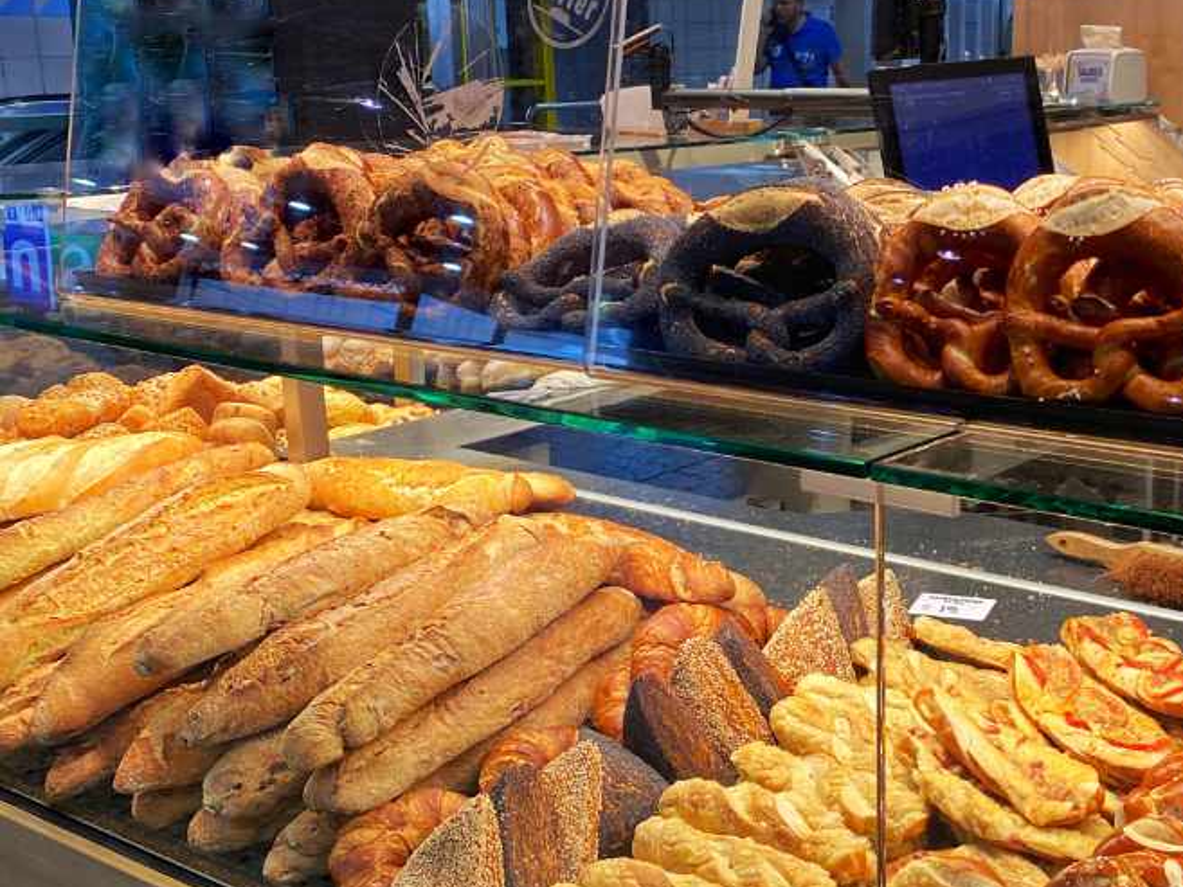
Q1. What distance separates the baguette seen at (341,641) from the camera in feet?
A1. 7 ft

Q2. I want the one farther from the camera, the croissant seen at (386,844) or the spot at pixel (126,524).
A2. the spot at pixel (126,524)

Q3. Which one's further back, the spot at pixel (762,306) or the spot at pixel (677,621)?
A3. the spot at pixel (677,621)

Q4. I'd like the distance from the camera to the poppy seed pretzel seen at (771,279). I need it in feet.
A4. 6 ft

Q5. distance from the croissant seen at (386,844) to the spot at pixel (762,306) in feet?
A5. 2 ft

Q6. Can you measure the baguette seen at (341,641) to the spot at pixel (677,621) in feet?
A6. 1 ft

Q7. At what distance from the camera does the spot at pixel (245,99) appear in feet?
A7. 8 ft

